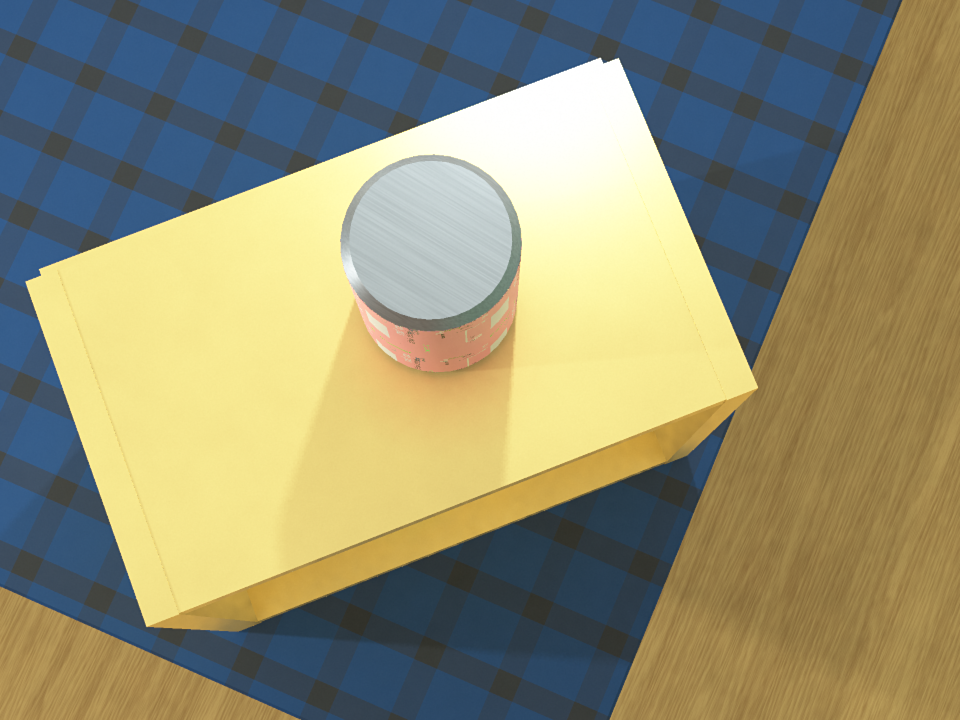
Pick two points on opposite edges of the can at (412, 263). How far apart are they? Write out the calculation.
Physical size ≈ 7.2 cm
Endpoints: (342, 263), (520, 263)
Apparent size = 520 - 342 = 178 px
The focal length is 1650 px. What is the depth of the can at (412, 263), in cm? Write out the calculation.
Depth = focal length · physical size / apparent size = 1650 · 7.2 / 178 = 66.7 cm
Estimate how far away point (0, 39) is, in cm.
109.1
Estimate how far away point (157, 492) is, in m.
0.76
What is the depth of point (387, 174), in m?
0.67
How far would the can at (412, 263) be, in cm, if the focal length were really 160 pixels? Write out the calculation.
Depth = focal length · physical size / apparent size = 160 · 7.2 / 178 = 6.5 cm
